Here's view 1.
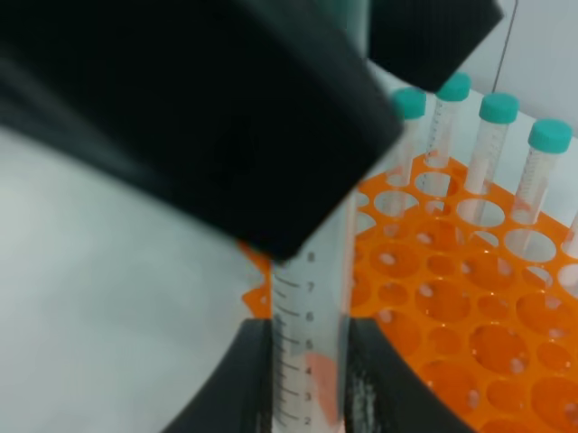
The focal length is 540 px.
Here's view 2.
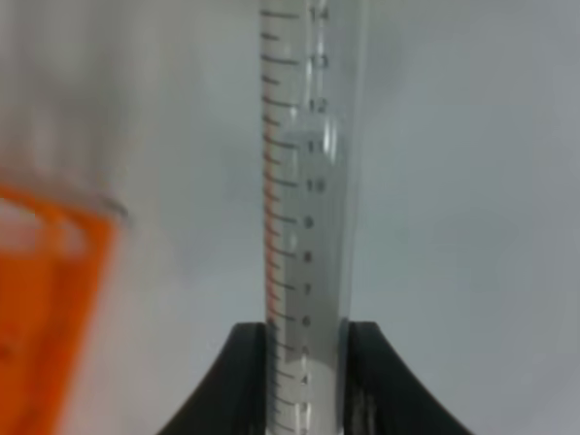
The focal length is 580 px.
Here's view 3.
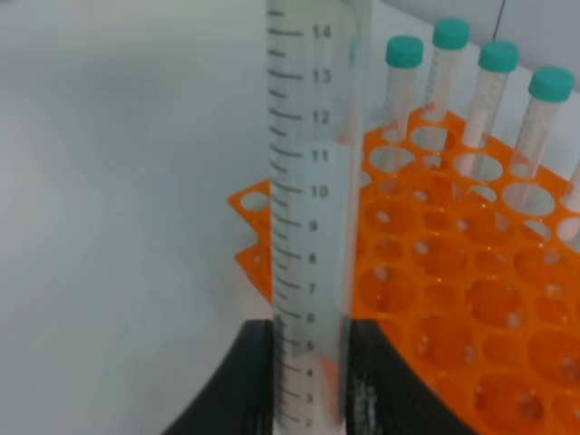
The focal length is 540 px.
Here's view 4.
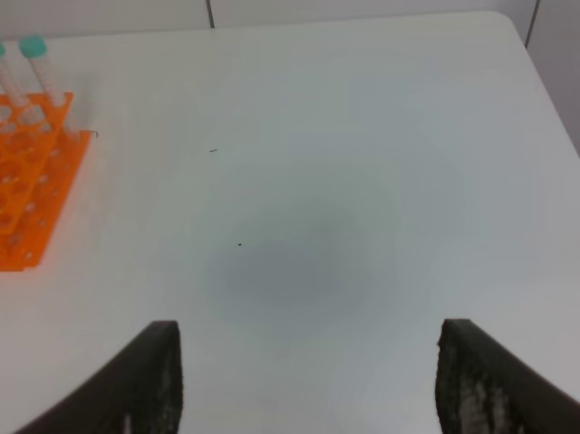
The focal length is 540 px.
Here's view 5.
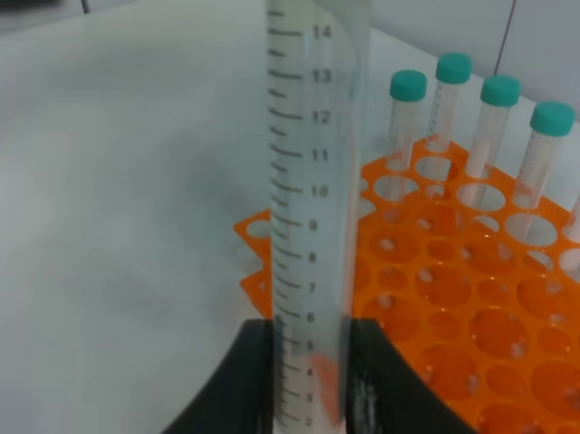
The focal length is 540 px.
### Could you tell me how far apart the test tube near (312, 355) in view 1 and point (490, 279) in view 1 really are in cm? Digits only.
23.7

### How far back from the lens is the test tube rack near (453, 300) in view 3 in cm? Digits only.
27.5

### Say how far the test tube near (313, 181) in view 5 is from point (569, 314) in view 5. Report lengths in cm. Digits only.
25.3

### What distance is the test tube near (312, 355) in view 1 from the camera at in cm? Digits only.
11.3

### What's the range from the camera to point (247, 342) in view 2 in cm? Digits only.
10.5

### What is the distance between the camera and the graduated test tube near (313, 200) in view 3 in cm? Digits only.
9.3

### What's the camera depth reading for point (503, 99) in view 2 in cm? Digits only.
27.6

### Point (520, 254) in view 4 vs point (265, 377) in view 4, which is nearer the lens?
point (265, 377) in view 4

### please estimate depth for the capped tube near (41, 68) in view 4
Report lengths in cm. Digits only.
47.8

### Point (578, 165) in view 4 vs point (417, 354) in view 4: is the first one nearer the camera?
nope

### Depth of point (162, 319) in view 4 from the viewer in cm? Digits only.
41.5

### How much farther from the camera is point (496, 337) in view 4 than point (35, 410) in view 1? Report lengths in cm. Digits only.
30.9

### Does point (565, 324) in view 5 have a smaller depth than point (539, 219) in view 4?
yep

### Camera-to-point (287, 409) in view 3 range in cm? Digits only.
11.0

